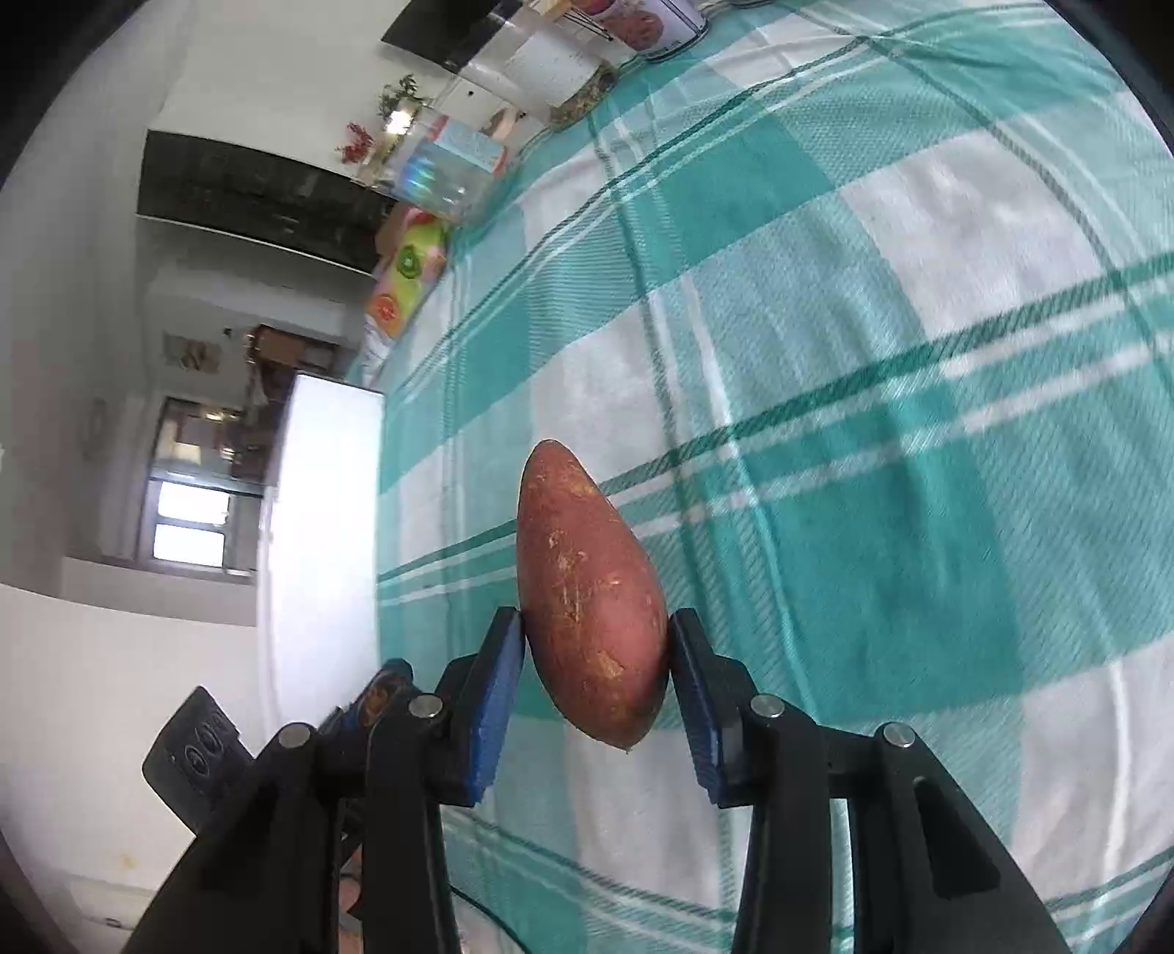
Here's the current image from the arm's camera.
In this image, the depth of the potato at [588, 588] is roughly 101 millimeters.
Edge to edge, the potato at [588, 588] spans 35 millimeters.
